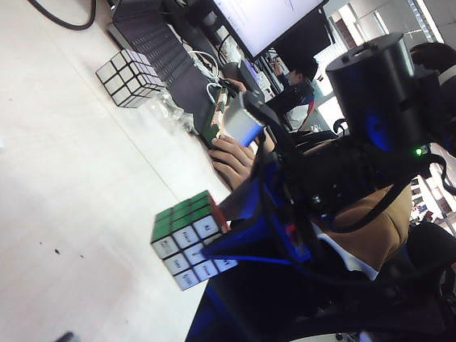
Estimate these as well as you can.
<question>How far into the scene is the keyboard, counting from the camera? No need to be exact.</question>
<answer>0.78 m</answer>
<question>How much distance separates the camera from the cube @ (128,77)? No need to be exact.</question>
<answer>0.51 m</answer>
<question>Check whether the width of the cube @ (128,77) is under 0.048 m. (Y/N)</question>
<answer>N</answer>
